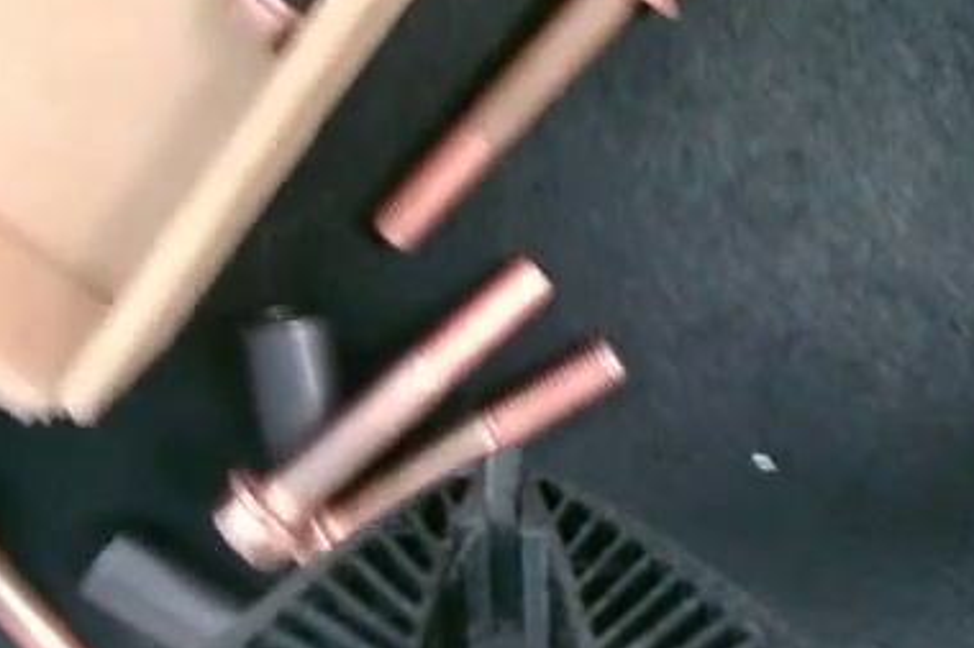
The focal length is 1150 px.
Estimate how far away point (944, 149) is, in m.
0.210
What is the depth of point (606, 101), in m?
0.207
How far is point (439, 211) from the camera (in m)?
0.209
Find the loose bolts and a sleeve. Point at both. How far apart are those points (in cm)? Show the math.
Loose bolts: at (524, 88), depth ≈ 20.2 cm
Sleeve: at (296, 380), depth ≈ 21.8 cm
Difference across the image ≈ 6.8 cm
Depth difference = 21.8 - 20.2 = 1.6 cm
Straight-line distance = sqrt(difference across the image^2 + depth difference^2) = sqrt(6.8^2 + 1.6^2) = 7.0 cm
